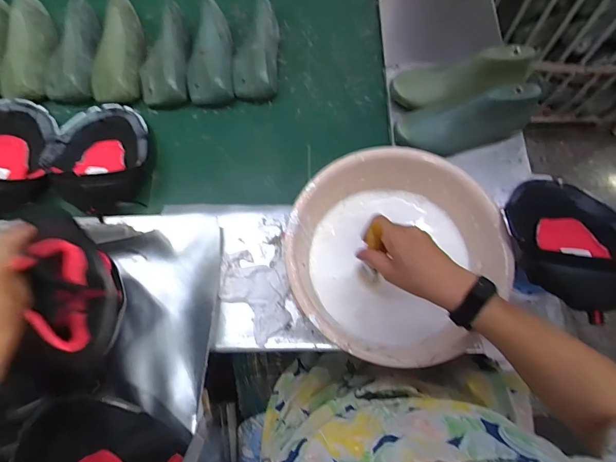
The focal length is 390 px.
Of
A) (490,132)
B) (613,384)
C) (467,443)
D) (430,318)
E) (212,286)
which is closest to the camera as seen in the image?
(467,443)

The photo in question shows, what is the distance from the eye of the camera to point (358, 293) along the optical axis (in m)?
0.60

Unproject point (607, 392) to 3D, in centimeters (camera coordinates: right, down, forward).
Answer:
(28.3, 15.3, 36.5)

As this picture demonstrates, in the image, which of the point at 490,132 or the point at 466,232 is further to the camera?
the point at 490,132

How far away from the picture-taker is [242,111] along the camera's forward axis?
816 mm

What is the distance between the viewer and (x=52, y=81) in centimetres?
79.9

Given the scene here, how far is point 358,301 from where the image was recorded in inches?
23.60

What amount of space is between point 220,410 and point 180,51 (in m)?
0.70

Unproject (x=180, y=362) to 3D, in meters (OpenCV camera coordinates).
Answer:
(-0.198, 0.205, 0.601)

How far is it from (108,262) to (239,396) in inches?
13.20

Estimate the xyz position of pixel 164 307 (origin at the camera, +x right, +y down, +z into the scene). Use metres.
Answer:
(-0.238, 0.128, 0.642)

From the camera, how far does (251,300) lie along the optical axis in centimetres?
63.2

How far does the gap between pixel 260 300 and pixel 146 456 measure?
0.26m

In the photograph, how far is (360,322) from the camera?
0.59 meters

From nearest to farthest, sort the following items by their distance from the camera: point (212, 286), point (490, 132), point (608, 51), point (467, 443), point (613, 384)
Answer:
point (467, 443) → point (613, 384) → point (212, 286) → point (490, 132) → point (608, 51)

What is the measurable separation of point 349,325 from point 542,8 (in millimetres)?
917

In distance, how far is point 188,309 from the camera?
2.081 feet

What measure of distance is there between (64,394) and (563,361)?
22.92 inches

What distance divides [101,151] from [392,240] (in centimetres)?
60.0

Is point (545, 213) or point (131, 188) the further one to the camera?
point (131, 188)

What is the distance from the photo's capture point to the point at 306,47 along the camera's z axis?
0.86 m

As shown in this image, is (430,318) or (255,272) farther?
(255,272)

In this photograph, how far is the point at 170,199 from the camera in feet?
2.47
